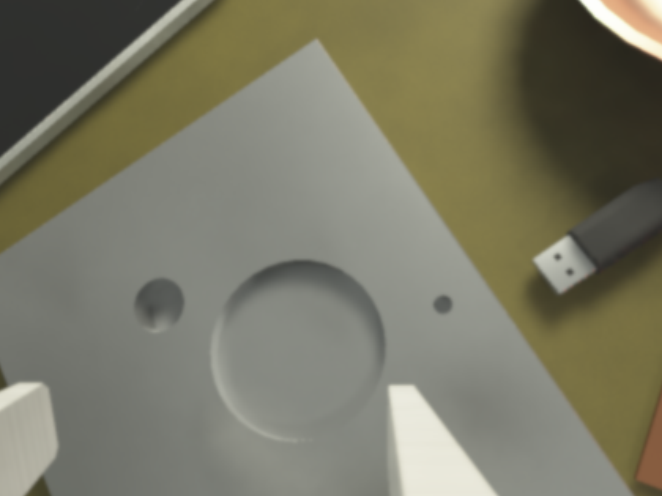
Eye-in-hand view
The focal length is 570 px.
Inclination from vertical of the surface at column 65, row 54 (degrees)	90
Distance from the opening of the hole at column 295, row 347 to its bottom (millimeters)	5
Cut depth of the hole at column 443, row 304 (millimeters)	4
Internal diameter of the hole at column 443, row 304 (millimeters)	5
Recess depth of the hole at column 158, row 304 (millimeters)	10
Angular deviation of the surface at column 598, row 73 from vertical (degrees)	90
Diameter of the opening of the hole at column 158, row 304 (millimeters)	17
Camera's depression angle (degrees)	69
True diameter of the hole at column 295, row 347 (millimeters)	52
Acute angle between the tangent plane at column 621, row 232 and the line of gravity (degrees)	88
